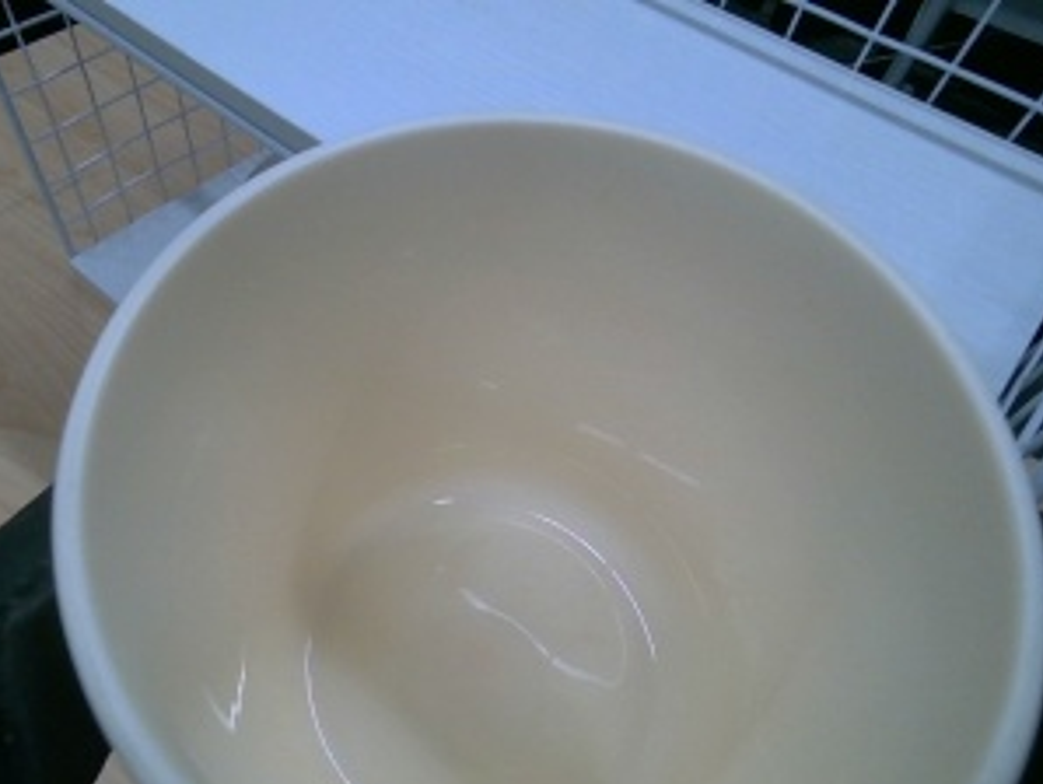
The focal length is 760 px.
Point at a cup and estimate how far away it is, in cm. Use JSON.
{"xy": [533, 509], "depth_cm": 13.8}
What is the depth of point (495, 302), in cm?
10.9
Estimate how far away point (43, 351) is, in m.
0.410
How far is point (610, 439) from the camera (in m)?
0.123
